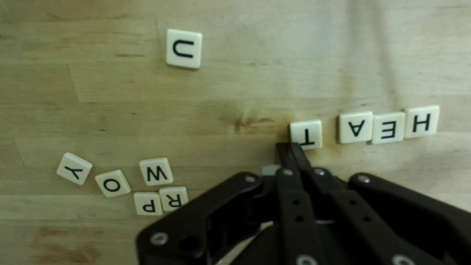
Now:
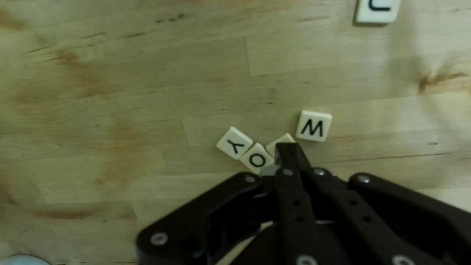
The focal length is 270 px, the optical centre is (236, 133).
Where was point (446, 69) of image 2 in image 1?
[255, 114]
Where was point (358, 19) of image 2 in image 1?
[167, 62]
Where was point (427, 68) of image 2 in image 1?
[239, 111]
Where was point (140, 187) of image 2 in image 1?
out of view
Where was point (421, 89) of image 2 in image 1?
[236, 130]
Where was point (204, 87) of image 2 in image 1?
[33, 109]
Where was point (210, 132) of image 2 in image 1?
[46, 154]
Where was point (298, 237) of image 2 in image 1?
on the gripper
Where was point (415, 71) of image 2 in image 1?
[230, 113]
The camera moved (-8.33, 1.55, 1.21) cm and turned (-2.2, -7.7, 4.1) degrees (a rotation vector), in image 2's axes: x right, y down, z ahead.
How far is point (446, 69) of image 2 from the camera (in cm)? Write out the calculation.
Match in image 1: (255, 114)
Lens distortion: small
With the camera's turn undone = (255, 114) rotated by (2.2, 7.7, -4.1) degrees = (290, 100)
Disparity in x = 290 - 446 = -156 px
Pixels from centre = 290 - 236 = 54 px
Depth = (focal length · move right - pixels from centre · move ahead) / disparity = (270 · (-8.33) - 54 · 1.21) / (-156) = (-2249.1 - 65.34) / (-156) = -2314.44 / (-156) = 14.8 cm
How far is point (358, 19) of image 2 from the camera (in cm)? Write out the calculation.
Match in image 1: (167, 62)
Lens distortion: small
With the camera's turn undone = (167, 62) rotated by (2.2, 7.7, -4.1) degrees = (199, 57)
Disparity in x = 199 - 358 = -159 px
Pixels from centre = 199 - 236 = -37 px
Depth = (focal length · move right - pixels from centre · move ahead) / disparity = (270 · (-8.33) - (-37) · 1.21) / (-159) = (-2249.1 - (-44.77)) / (-159) = -2204.33 / (-159) = 13.9 cm
